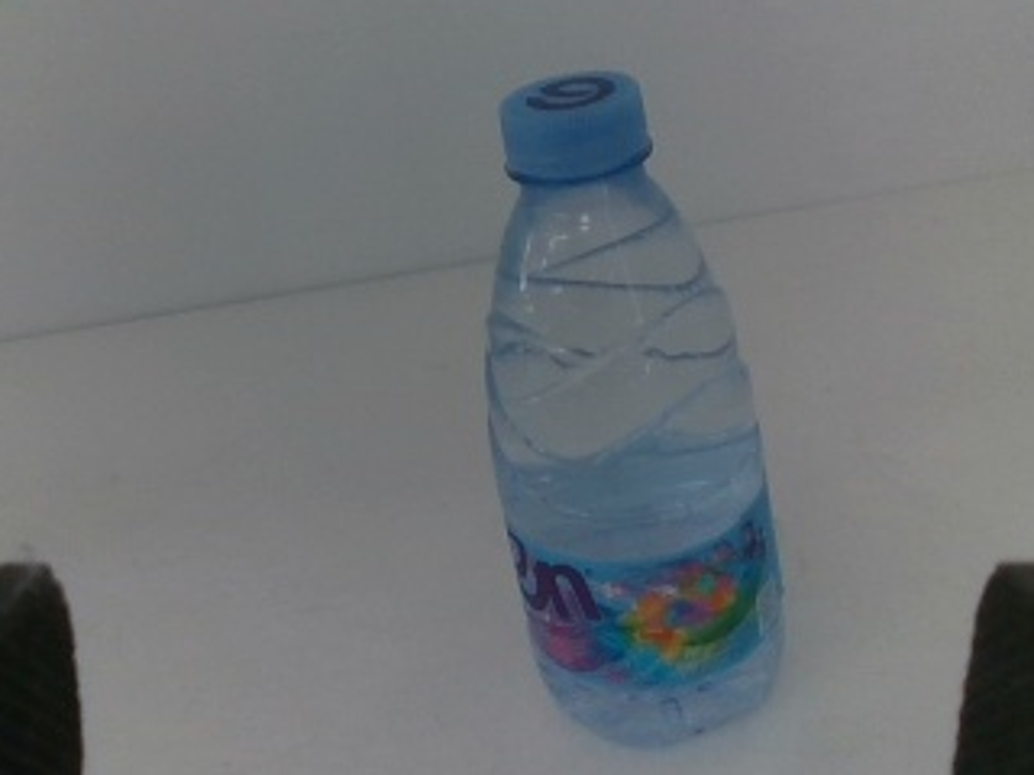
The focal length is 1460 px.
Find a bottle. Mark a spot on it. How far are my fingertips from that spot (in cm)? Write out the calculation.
Where the fingertips would meet: pixel (524, 670), depth: about 11.9 cm
Bottle: pixel (618, 382), depth: about 32.9 cm
Ahead = object depth - fingertip depth = 32.9 - 11.9 = 21.0 cm
Right of the fingertips: about 3.3 cm
Down from the fingertips: about -0.9 cm
Distance = sqrt(ahead^2 + right^2 + down^2) = sqrt(21.0^2 + 3.3^2 + (-0.9)^2) = 21.3 cm
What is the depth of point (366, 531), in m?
0.478
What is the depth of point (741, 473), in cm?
34.3
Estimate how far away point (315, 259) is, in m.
0.668
